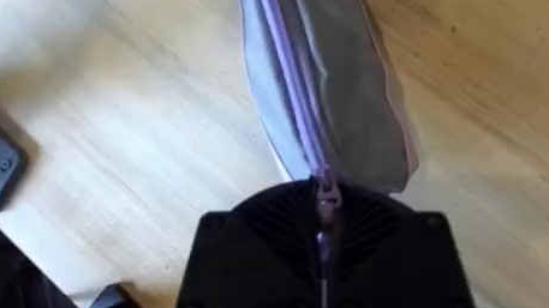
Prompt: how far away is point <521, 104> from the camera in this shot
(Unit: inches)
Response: 11.1 inches

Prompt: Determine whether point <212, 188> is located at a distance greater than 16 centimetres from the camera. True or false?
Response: True

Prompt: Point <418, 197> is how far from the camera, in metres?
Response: 0.301 metres

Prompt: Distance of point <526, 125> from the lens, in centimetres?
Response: 28.0 centimetres

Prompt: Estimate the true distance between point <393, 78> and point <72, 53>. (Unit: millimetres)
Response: 276 millimetres

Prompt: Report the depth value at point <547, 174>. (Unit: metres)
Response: 0.275 metres

